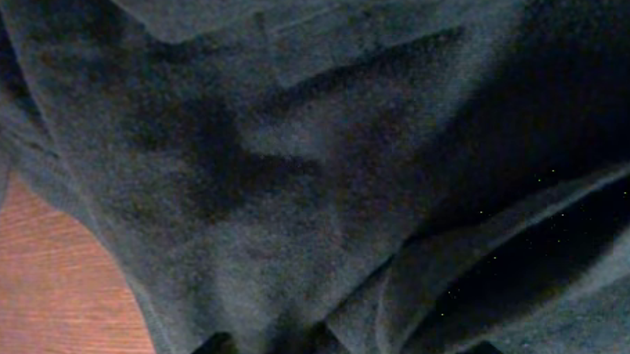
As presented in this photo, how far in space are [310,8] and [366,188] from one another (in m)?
0.036

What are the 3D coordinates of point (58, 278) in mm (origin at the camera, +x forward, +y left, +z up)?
(184, 101, -41)

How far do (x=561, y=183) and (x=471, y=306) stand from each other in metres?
0.027

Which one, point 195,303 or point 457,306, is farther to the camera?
point 195,303

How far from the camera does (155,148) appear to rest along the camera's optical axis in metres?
0.105

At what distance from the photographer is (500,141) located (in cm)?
7.9

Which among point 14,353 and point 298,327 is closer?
point 298,327

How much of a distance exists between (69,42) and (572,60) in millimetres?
101

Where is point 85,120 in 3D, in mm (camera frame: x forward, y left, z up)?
(107, 52, 13)

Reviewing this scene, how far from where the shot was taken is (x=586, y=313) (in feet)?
0.275

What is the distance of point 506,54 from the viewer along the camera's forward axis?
0.075 m

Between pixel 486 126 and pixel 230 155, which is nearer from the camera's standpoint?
pixel 486 126

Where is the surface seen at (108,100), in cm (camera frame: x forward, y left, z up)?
(10.4, 4.6, 1.7)

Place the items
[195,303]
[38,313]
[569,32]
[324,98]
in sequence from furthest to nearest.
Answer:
1. [38,313]
2. [195,303]
3. [324,98]
4. [569,32]

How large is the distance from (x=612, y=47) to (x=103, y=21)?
9.8 centimetres

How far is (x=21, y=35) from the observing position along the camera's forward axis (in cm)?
10.5

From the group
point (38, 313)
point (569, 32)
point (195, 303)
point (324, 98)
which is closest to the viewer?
point (569, 32)

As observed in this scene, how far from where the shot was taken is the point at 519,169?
78 millimetres

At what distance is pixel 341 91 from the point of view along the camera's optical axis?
0.088 m

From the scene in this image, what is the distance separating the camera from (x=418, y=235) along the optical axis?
90 millimetres

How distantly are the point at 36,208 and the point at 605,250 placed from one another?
7.16 inches

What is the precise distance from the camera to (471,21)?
0.074m

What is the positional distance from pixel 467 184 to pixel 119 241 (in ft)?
0.276
